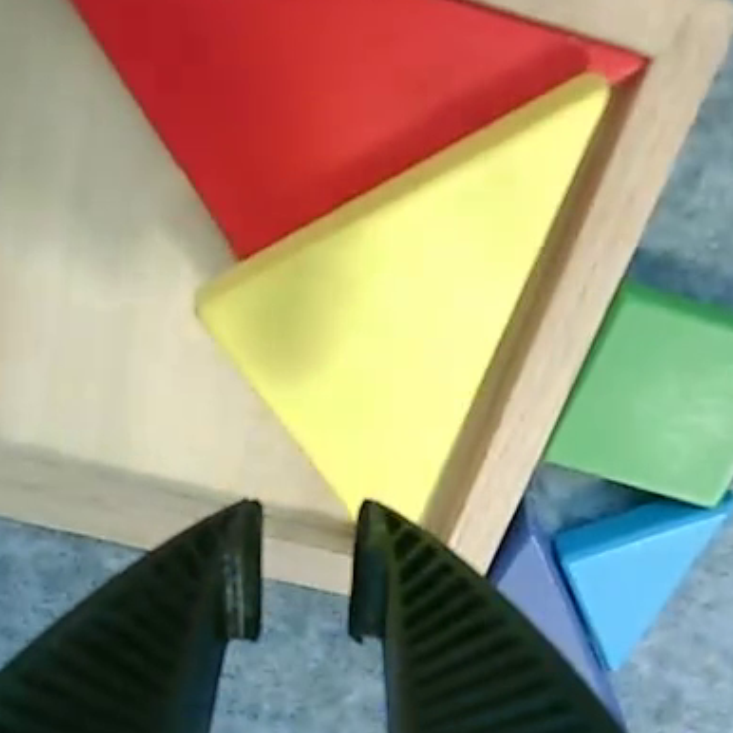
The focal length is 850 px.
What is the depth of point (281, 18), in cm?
12.4
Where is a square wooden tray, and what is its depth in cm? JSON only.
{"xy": [50, 388], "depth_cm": 16.1}
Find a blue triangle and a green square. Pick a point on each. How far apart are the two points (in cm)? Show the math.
Blue triangle: at (625, 563), depth ≈ 16.8 cm
Green square: at (684, 378), depth ≈ 14.8 cm
Difference across the image ≈ 3.6 cm
Depth difference = 16.8 - 14.8 = 2.0 cm
Straight-line distance = sqrt(difference across the image^2 + depth difference^2) = sqrt(3.6^2 + 2.0^2) = 4.1 cm
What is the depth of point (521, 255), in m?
0.140
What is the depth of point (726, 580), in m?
0.180
